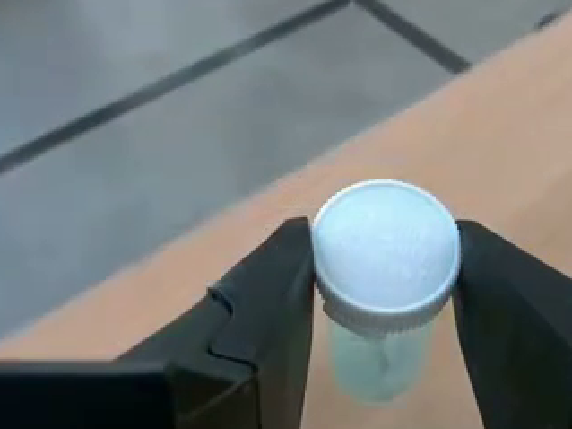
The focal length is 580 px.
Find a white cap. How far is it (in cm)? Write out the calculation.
Position in the image: (384, 230)
Endpoints: (379, 179), (396, 331)
Apparent size = sqrt((396 - 379)**2 + (331 - 179)**2) = 153 px
True size ~ 2.7 cm
Distance from the camera = focal length * true size / apparent size = 580 * 2.7 / 153 = 10.2 cm
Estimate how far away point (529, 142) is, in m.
0.216
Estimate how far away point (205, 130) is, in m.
1.619
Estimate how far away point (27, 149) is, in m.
1.634
